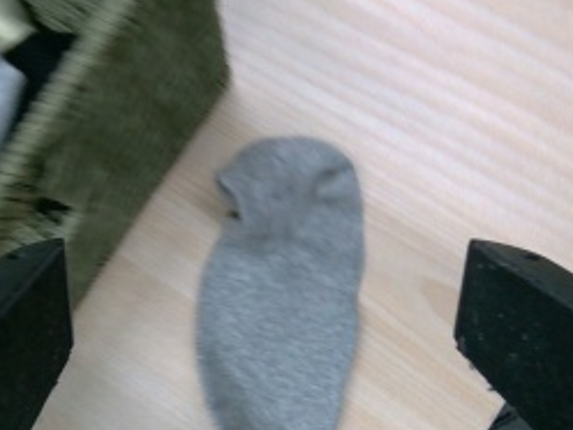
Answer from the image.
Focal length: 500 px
The grey sock seen at (283, 301) is how far from the camera? Give it in cm. Digits only.
=> 23.7
Measure the straight-line distance from the surface at (155, 375) to the grey sock seen at (283, 301). Give it in cm. Digits only.
=> 7.1
Compute the depth of the surface at (306, 84) in camera coordinates. Give it in cm. Digits only.
=> 24.7
